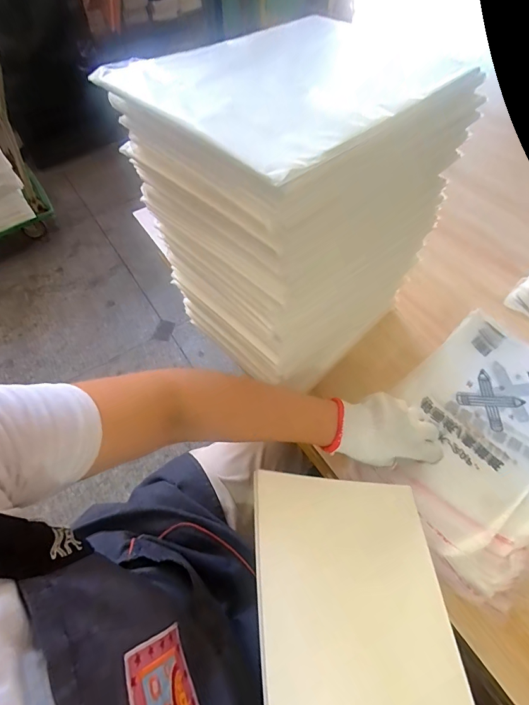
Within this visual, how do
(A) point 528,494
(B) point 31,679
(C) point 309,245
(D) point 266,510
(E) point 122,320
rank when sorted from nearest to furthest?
(B) point 31,679
(C) point 309,245
(D) point 266,510
(A) point 528,494
(E) point 122,320

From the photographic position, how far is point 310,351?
453 mm

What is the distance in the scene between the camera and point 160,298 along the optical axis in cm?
165.3

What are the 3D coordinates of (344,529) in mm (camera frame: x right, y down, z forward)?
(85, 189, 399)

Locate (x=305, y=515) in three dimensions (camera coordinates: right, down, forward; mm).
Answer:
(44, 177, 405)

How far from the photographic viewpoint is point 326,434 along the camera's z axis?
42.2 cm

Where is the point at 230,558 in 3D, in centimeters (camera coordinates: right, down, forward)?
(-4.5, 27.4, 49.5)

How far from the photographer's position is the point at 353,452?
43.5cm

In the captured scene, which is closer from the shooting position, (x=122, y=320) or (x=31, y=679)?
(x=31, y=679)

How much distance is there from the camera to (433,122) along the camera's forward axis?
0.985ft

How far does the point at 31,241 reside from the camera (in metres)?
1.889

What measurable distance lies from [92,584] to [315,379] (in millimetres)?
361

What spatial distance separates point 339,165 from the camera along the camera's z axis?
24.9cm

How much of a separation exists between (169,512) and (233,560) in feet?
0.350

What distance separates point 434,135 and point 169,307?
57.25 inches

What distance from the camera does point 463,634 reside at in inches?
15.90

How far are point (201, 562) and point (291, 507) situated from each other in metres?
0.174

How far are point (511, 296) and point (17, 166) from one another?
6.973ft

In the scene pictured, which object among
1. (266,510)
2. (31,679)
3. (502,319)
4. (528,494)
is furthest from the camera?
(502,319)

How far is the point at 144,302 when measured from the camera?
165.0 centimetres

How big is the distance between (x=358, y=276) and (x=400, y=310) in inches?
10.27

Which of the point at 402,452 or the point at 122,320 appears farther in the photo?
the point at 122,320
